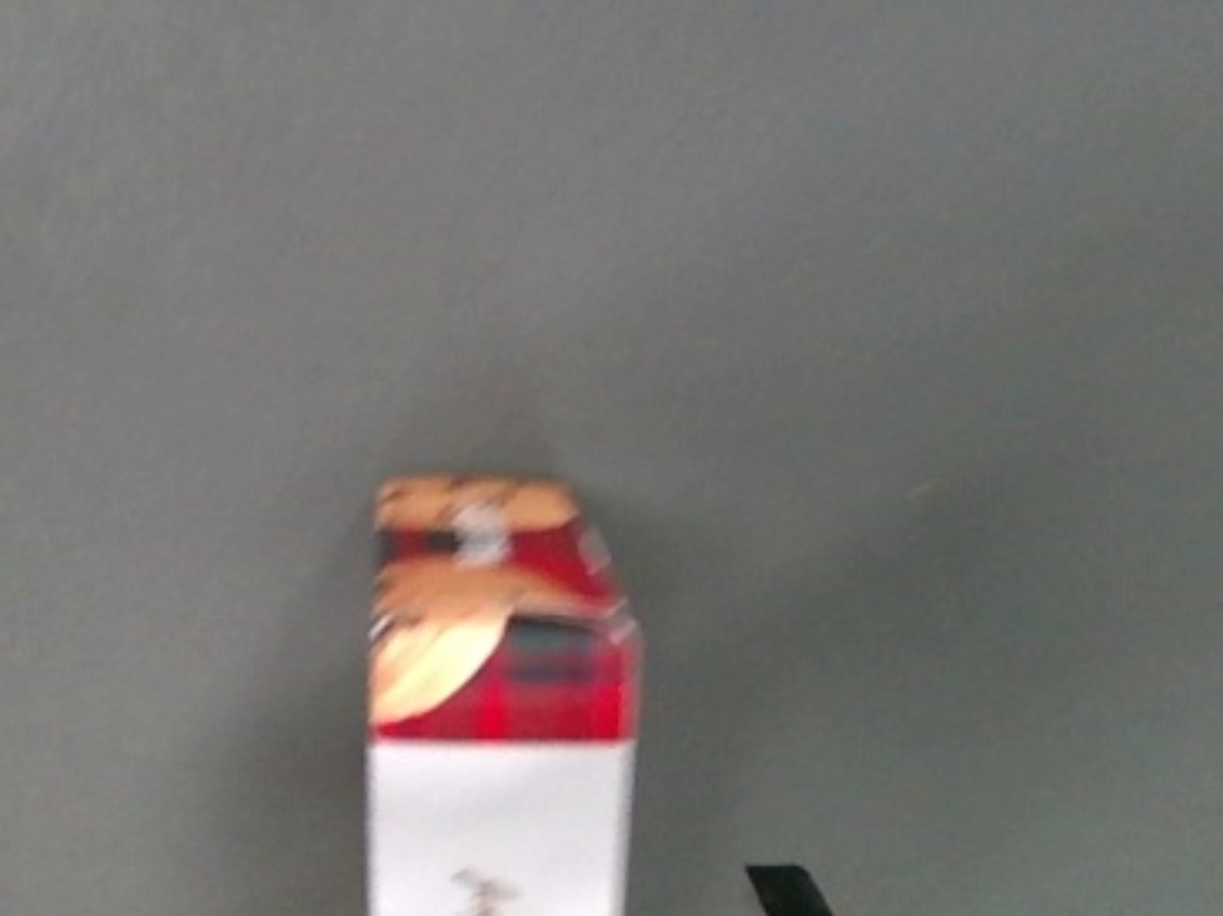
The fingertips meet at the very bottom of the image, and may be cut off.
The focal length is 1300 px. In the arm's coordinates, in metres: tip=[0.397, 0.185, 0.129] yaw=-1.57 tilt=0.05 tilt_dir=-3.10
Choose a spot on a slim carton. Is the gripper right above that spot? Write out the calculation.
Slim carton: pixel (502, 857)
Going straight down, the gripper lands at: (368, 732)
Error right in the image ~ 0.022 m
Error up in the image ~ -0.022 m
Image right, in the arm's axes = (cos(yaw), sin(yaw)) = (cos(-1.57), sin(-1.57)) = (0.001, -1.000)
Image up, in the arm's axes = (-sin(yaw), cos(yaw)) = (1.000, 0.001)
Move = error right * image right + error up * image up = 0.022 * (0.001, -1.000) + (-0.022) * (1.000, 0.001) = (-0.022, -0.022) m
Target = tip + move = (0.397, 0.185) + (-0.022, -0.022) = (0.375, 0.163) m
Length of the move = sqrt((-0.022)**2 + (-0.022)**2) = 0.031 m
Lined up (within 0.02 m)? 0.031 >= 0.02, so no
